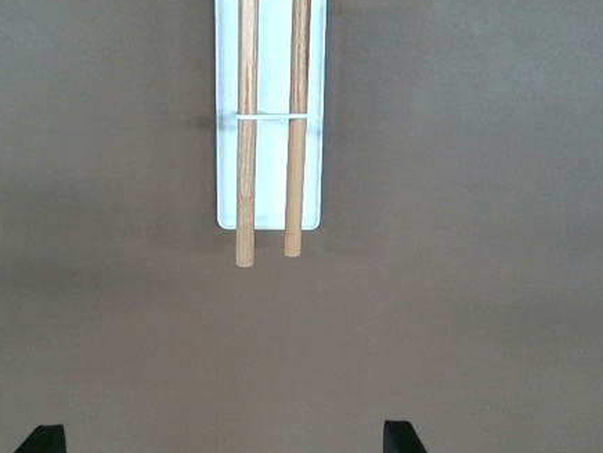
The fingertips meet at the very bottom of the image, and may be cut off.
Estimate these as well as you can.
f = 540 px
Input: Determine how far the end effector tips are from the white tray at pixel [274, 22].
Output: Around 432 millimeters to the white tray at pixel [274, 22].
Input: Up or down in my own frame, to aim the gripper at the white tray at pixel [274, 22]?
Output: For pointing at the white tray at pixel [274, 22], the required vertical shift in the gripper's own frame is up.
